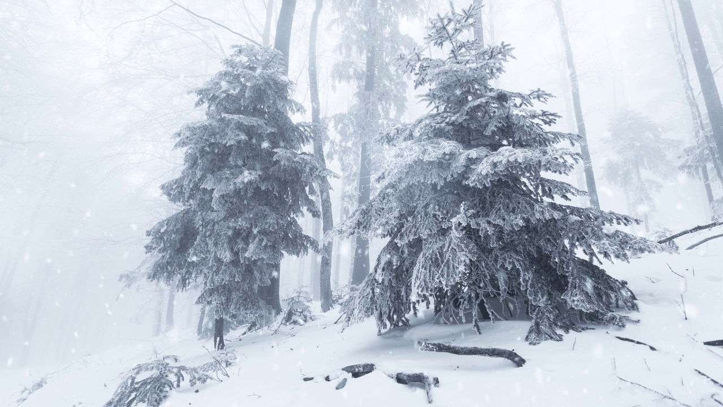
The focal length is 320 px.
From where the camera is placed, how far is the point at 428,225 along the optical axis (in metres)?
3.85

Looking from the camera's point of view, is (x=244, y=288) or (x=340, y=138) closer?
(x=244, y=288)

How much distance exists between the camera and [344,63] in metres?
13.1

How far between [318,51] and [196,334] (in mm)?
17257

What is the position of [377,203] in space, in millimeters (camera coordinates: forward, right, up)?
(4555, 231, 4)

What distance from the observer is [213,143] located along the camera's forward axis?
6551mm

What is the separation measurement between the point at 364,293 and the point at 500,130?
2925 millimetres

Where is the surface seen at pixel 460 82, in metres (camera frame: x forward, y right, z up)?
(4.54, 1.41, 1.73)

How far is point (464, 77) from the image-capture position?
175 inches

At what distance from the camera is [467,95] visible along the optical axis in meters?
4.58

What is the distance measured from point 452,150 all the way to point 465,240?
41.8 inches

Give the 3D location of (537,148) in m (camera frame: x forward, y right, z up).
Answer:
(3.85, 2.13, 0.67)

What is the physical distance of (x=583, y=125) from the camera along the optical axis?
47.7ft

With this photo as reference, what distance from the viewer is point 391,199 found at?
4434 mm

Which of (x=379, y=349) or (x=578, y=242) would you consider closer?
(x=578, y=242)

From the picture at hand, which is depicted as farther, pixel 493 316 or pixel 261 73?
pixel 261 73

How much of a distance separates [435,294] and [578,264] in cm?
176

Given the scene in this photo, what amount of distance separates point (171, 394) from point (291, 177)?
4.20 metres

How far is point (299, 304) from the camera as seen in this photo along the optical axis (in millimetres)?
7832

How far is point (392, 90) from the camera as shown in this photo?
12953mm

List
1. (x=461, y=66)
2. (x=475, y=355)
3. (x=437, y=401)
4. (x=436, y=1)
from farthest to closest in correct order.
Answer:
1. (x=436, y=1)
2. (x=461, y=66)
3. (x=475, y=355)
4. (x=437, y=401)

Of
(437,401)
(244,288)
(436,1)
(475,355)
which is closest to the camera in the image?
(437,401)

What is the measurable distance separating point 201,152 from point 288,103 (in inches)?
86.8
